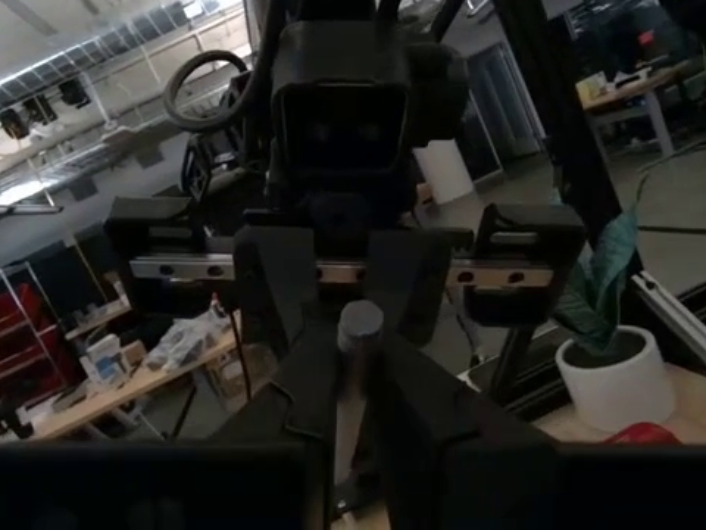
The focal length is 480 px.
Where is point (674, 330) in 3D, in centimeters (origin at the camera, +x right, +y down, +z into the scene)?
(35.2, 7.2, 54.8)

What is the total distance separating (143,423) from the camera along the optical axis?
2.970 meters

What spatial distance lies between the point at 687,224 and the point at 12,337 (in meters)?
5.028

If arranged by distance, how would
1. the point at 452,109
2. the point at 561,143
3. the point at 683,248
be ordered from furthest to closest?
1. the point at 683,248
2. the point at 561,143
3. the point at 452,109

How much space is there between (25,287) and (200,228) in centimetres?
471.4

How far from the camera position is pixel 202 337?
1.967 m

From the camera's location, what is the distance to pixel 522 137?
4863mm

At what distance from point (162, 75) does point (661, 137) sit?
4324 millimetres

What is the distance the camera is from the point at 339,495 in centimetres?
54.7

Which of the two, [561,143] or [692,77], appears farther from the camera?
[692,77]

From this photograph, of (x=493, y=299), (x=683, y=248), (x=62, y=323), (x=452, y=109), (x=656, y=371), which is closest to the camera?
(x=452, y=109)

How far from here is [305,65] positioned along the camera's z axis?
0.154m

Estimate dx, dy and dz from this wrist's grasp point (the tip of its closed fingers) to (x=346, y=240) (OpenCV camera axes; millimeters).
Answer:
(-4, -30, 78)

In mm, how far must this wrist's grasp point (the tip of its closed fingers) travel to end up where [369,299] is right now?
59

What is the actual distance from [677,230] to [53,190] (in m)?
4.931

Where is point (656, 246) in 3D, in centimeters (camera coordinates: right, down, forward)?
(176.9, -10.7, 291.4)

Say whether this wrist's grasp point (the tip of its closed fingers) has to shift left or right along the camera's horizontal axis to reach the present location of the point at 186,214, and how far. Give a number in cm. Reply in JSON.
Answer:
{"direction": "left", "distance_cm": 6.5}

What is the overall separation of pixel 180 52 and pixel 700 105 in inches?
172.22

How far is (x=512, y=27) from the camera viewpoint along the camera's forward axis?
531 mm

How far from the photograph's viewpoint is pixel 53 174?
424.6 centimetres

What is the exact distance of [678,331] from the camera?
0.542 metres

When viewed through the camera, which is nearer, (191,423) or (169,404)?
(191,423)

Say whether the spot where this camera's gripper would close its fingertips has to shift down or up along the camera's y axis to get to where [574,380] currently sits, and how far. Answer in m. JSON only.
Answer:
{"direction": "down", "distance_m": 0.101}

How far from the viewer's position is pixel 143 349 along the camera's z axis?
2.412 metres

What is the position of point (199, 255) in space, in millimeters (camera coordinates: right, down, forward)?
(-63, -4, 191)

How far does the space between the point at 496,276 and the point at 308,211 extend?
0.077 metres

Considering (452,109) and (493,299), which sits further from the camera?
(493,299)
